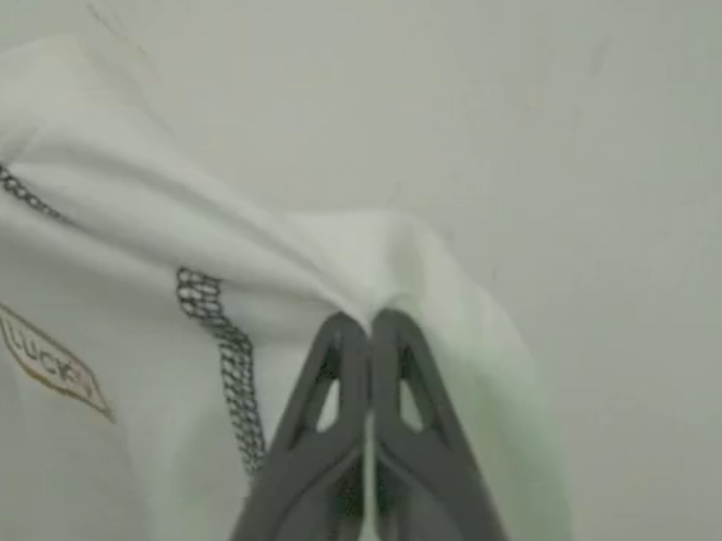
Operator: depth from camera for pixel column 616, row 314
Measure in centimetres.
Robot: 29.8 cm from the camera.
Operator: Checking: how far is pixel column 634, row 70 from my camera right now (centimetres)?
Robot: The camera is 27.9 cm from pixel column 634, row 70.
Operator: For this image, determine the depth of pixel column 437, row 91. Measure in centimetres.
Robot: It's roughly 31.0 cm from the lens.
Operator: Distance of pixel column 669, row 432 from the lens (centimetres)?
Robot: It's roughly 26.6 cm from the lens.
Operator: Tell me how far into the scene pixel column 466, row 137 sits, measured from the camera. Measure in centimetres.
Robot: Pixel column 466, row 137 sits about 31.3 cm away.
Operator: Given 70 cm, is pixel column 431, row 111 nearer the camera than that? True or false?
Robot: true
Operator: Give me the depth of pixel column 408, row 26. Measure in centimetres.
Robot: I'd say 30.4 cm.
Operator: I'd like to know the distance between pixel column 634, row 70 and pixel column 669, row 432. Measure in centimetres.
Robot: 13.5 cm or so.
